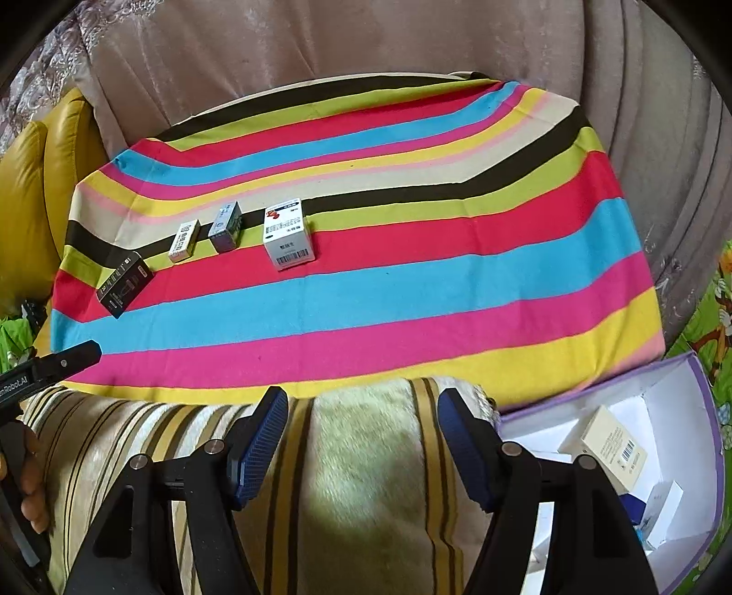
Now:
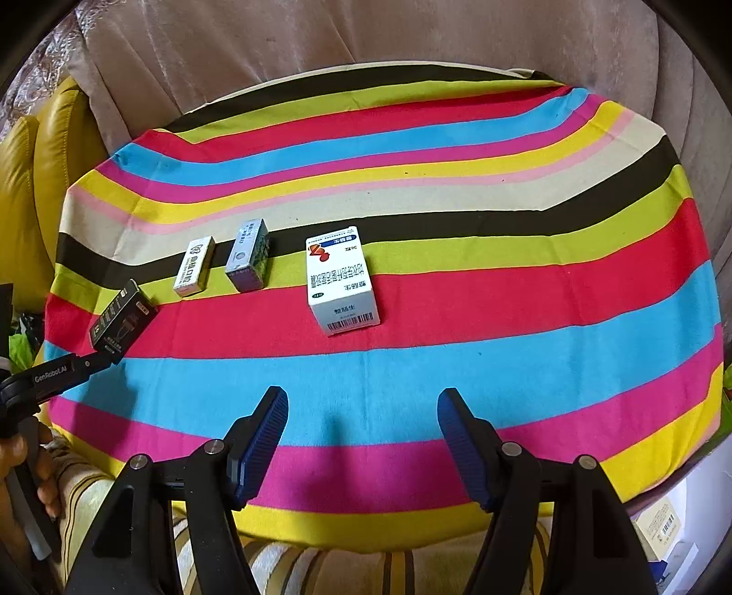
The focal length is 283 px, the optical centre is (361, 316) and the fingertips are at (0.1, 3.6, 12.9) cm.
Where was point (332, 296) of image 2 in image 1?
[278, 236]
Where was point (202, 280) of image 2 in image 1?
[190, 249]
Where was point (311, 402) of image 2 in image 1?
[263, 310]
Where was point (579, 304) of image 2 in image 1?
[481, 240]
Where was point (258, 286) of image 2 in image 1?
[232, 247]
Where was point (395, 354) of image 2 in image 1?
[324, 277]
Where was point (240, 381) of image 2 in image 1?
[215, 307]
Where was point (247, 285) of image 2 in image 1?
[224, 246]
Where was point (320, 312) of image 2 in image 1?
[271, 248]
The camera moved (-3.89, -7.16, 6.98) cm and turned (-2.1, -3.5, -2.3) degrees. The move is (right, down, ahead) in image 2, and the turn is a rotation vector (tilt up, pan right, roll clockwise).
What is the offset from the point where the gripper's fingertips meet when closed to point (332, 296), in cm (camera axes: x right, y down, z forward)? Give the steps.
Same point in image 1: (278, 236)
Lens distortion: too large to triangulate
Depth by eye ≈ 17.1 cm
Right of the camera = (x - centre x) × depth / focal length = (332 - 361) × 17.1 / 283 = -1.8 cm
Down from the camera = (y - centre y) × depth / focal length = (296 - 316) × 17.1 / 283 = -1.2 cm
Offset = (right, down, depth) - fingertips = (-1.8, -1.2, 17.1) - (0.1, 3.6, 12.9) = (-1.9, -4.8, 4.2) cm
If I closed now, would that point be between the fingertips? no
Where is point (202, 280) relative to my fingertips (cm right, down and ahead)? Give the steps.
Same point in image 1: (190, 249)
Lens distortion: too large to triangulate
Depth by eye ≈ 25.3 cm
Right of the camera ≈ -16.1 cm
Down from the camera ≈ -3.6 cm
Offset = (right, down, depth) - fingertips = (-16.1, -3.6, 25.3) - (0.1, 3.6, 12.9) = (-16.2, -7.2, 12.4) cm
If I closed now, would that point be between the fingertips? no
